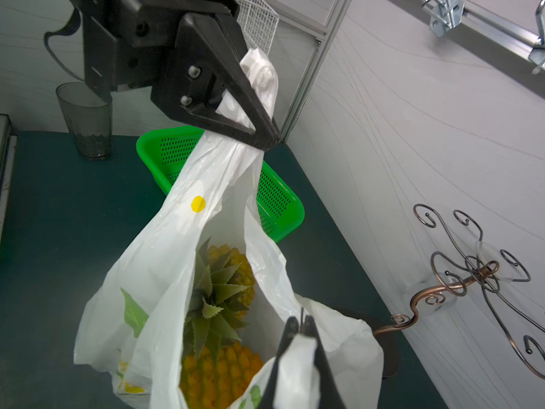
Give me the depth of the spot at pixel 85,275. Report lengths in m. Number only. 0.445
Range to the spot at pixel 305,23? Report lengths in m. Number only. 0.632
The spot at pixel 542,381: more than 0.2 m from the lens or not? Yep
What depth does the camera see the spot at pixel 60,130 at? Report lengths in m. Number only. 0.640
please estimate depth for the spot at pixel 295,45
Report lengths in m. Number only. 0.685
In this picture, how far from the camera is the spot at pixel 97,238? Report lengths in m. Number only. 0.490
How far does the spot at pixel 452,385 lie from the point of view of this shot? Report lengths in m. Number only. 0.509
